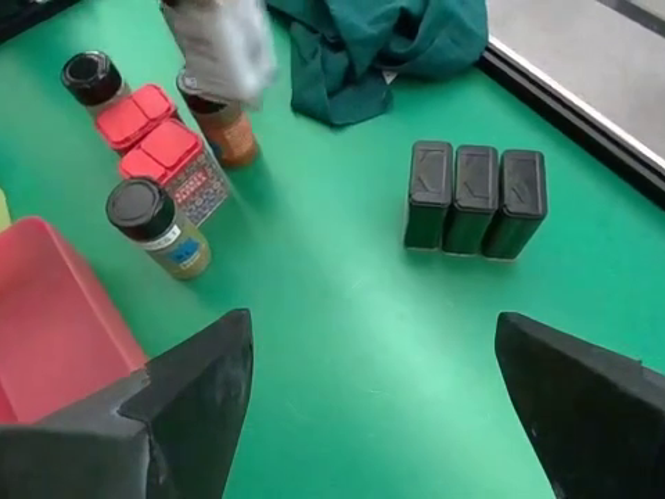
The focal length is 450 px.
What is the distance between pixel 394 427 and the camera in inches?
13.55

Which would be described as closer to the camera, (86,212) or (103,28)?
(86,212)

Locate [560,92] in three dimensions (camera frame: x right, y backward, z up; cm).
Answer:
(22.9, -44.8, 15.8)

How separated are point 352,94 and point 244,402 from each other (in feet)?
1.39

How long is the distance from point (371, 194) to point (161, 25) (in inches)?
14.20

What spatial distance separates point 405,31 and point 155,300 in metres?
0.35

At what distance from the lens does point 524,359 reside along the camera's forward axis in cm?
9.3

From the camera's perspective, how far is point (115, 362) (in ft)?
1.25

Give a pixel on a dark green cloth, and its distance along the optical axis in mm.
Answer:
(387,40), 445 mm

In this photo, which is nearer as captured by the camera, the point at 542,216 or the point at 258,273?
the point at 542,216

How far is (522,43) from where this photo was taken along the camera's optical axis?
5.423 feet

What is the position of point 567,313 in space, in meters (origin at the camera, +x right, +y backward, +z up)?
(0.194, -0.368, -0.053)

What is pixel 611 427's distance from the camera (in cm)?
6.9

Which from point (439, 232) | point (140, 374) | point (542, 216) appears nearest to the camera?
point (140, 374)

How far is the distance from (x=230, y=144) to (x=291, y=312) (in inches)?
6.54

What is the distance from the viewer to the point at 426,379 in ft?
1.17

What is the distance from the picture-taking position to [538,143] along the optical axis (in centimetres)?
43.7

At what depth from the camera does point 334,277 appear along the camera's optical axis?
39.9 cm
